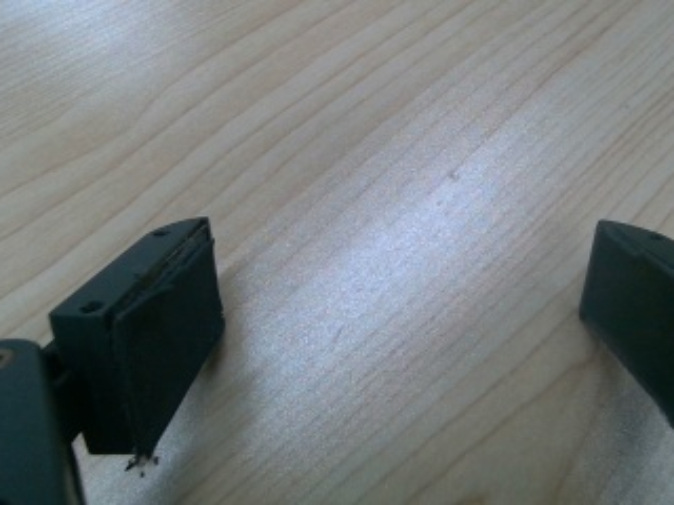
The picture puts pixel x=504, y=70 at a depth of 13 cm.
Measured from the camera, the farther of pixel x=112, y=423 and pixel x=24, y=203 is pixel x=24, y=203.
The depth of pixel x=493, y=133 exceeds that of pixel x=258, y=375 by 2 cm.
